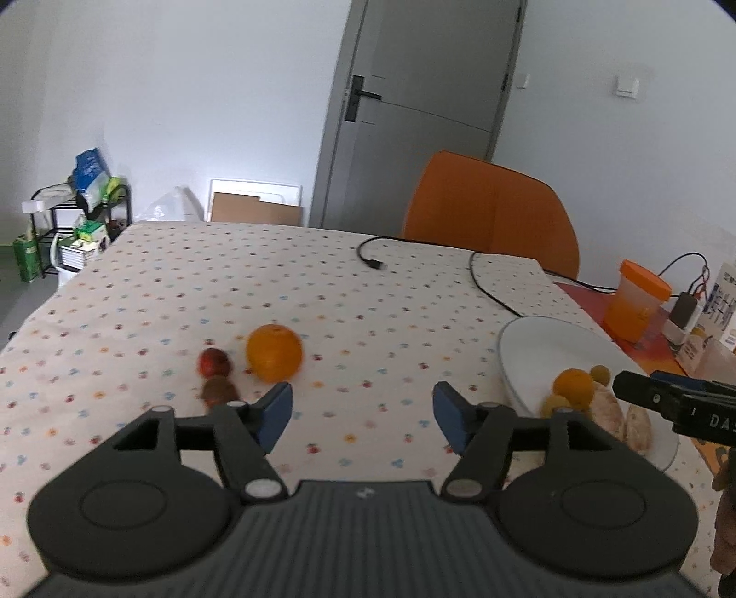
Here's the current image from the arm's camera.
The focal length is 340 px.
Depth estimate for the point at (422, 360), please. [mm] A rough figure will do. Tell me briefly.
290 millimeters from the camera.
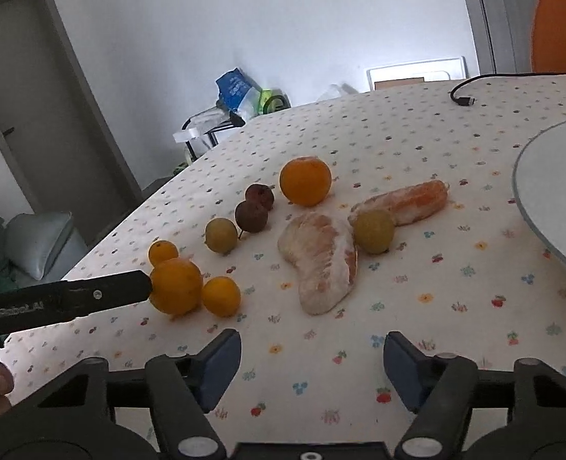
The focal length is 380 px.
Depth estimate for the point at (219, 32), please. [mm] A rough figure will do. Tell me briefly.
1872 millimeters from the camera.
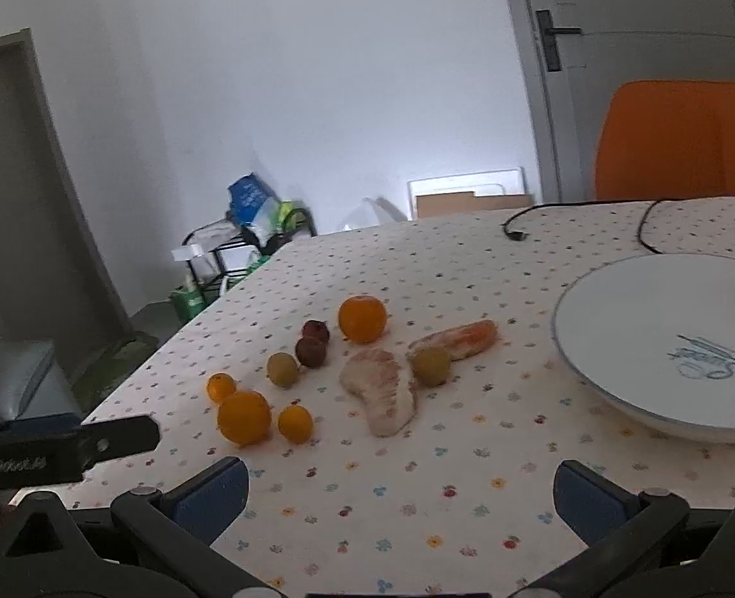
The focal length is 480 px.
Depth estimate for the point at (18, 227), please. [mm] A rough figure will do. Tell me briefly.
2082 millimeters from the camera.
